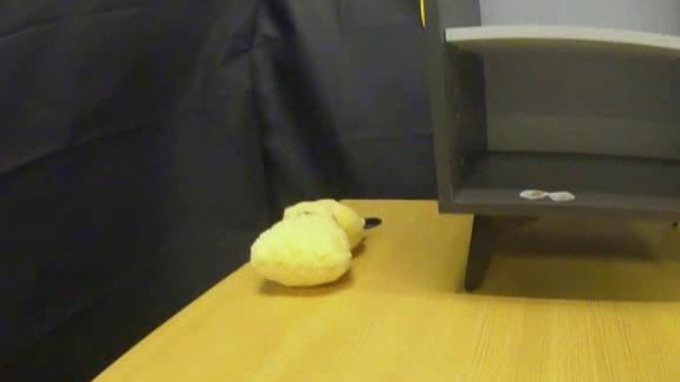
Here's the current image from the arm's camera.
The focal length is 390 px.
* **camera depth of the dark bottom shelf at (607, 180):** 0.388 m
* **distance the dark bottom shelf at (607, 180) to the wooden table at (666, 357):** 0.256 m
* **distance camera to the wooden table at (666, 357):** 0.220 m
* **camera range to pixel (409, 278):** 0.485 m
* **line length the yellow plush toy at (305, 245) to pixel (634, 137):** 0.529 m
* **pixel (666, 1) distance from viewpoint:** 0.393 m
